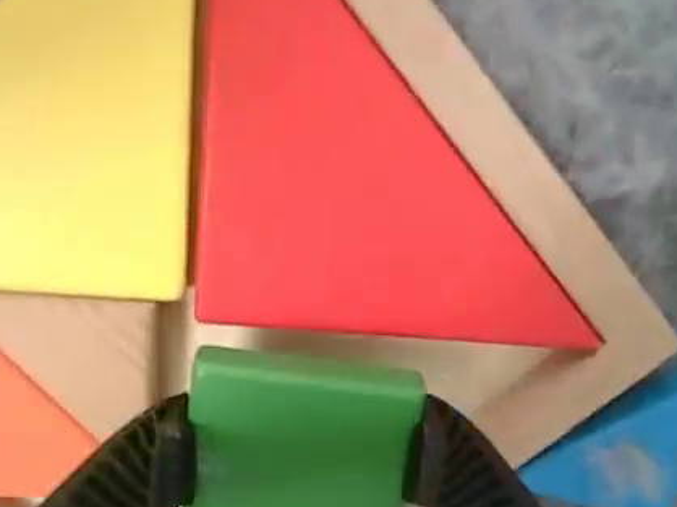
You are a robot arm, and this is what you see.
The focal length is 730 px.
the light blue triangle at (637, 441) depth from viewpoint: 137 millimeters.
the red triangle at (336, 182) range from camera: 114 millimeters.
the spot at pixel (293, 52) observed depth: 109 millimeters.
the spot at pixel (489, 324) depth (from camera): 123 millimeters.
